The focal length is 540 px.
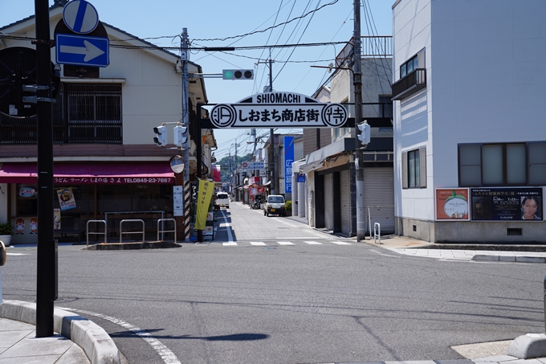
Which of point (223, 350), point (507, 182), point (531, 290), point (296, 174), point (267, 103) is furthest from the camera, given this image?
point (296, 174)

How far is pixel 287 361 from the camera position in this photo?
5.84m

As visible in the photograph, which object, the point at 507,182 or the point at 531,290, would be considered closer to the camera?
the point at 531,290

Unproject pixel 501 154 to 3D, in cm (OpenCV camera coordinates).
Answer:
(730, -87, 1712)

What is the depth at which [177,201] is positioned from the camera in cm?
2227

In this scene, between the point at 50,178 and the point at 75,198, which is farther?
the point at 75,198

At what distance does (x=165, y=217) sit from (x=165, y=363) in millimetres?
18267

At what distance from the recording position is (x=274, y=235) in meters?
25.2

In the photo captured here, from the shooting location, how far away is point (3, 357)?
583cm

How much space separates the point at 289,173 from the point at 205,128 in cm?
3056

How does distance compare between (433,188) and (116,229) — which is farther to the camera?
(116,229)

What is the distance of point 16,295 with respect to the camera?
9.85 metres

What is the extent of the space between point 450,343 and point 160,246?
14.5m

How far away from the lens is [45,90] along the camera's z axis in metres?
6.66

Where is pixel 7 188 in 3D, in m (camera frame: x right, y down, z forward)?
(-11.11, 0.27, 22.44)

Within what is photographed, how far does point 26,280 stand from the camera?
37.4 ft

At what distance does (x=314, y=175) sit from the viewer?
104ft

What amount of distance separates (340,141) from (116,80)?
10.0 meters

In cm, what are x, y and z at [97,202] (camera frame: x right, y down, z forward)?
(-763, 91, 2331)

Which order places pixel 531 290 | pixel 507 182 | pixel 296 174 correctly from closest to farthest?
1. pixel 531 290
2. pixel 507 182
3. pixel 296 174

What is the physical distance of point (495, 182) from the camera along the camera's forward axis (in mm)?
17109

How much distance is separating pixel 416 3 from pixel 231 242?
1135cm

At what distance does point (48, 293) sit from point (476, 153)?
14.4 metres
